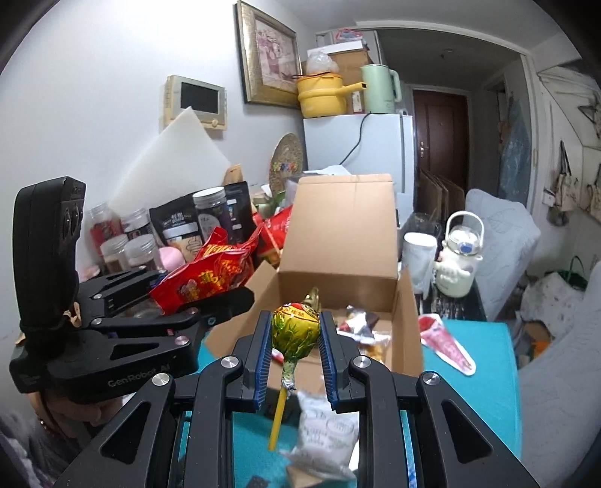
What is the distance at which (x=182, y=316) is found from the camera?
0.366ft

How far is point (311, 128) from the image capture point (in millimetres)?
959

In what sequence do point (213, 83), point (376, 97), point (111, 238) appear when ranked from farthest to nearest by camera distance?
point (376, 97) > point (213, 83) > point (111, 238)

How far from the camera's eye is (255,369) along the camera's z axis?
76mm

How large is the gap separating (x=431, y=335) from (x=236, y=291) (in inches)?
14.46

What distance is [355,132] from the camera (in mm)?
884

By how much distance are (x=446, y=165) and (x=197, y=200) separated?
3.818m

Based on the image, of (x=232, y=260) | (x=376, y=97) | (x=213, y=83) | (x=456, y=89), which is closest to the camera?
(x=232, y=260)

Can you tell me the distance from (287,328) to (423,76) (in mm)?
3678

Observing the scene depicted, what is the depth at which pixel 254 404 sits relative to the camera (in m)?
0.065

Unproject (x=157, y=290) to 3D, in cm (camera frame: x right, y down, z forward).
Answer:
(-7.3, 1.8, 10.5)

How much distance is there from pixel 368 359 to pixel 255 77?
0.911 meters

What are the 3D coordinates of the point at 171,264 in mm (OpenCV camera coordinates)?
(-247, 17, 414)

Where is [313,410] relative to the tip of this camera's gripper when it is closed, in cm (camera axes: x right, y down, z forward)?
(1.7, 12.1, 7.0)

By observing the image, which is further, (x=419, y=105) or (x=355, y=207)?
(x=419, y=105)

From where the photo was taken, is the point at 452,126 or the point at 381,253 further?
the point at 452,126

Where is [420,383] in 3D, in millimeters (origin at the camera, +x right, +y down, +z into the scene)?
(44, 44, 63)

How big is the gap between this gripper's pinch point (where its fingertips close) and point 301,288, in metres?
0.330

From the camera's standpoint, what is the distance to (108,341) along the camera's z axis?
79 mm

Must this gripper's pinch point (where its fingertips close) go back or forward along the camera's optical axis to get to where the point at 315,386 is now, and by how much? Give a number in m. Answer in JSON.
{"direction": "forward", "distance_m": 0.187}

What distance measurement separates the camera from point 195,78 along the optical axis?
48.6 centimetres

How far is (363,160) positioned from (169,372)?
103.8 cm

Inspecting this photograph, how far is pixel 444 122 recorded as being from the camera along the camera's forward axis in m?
2.563

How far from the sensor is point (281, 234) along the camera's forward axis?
1.975ft

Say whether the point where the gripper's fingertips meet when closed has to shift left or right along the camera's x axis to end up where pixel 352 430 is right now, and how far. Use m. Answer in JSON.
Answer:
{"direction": "right", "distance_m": 0.054}

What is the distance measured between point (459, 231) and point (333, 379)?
485 millimetres

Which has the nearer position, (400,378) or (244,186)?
(400,378)
